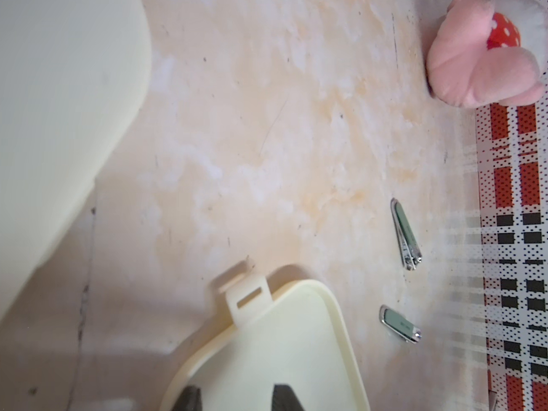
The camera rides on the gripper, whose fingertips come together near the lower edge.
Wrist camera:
What's the horizontal offset of the long loose clipper at pixel (x=406, y=233) from the tool tip in this view?

right by 13.6 centimetres

Is the short loose clipper at pixel (x=400, y=325) left or right of the robot hand?

right

how far ahead along the gripper direction is the short loose clipper at pixel (x=400, y=325)

about 9.8 centimetres

Robot, how far forward along the gripper's pointing direction is the long loose clipper at pixel (x=406, y=233) from your fingertips?

about 13.8 centimetres

